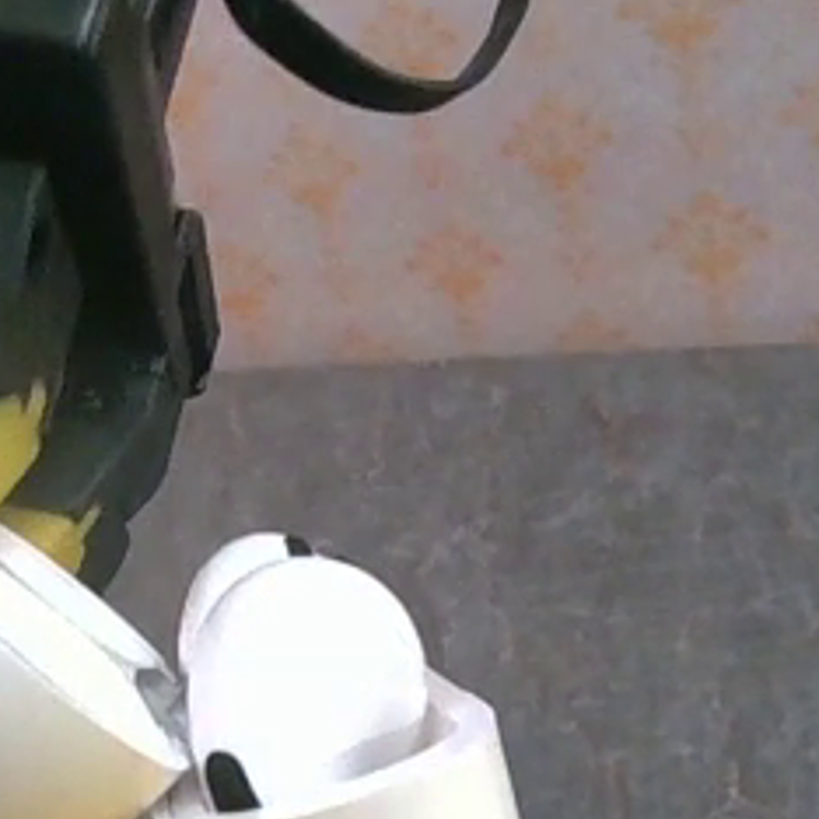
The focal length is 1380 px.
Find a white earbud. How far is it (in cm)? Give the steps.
Pixel: (306, 666)
Edge pixels: (188, 692), (425, 669)
Apparent size = √((425 - 188)² + (692 - 669)²) = 238 px
Actual size ≈ 1.4 cm
Depth = focal length · actual size / apparent size = 1380 · 1.4 / 238 = 8.1 cm
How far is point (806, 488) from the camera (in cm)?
57.7
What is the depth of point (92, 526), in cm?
15.1
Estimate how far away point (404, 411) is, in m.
0.72
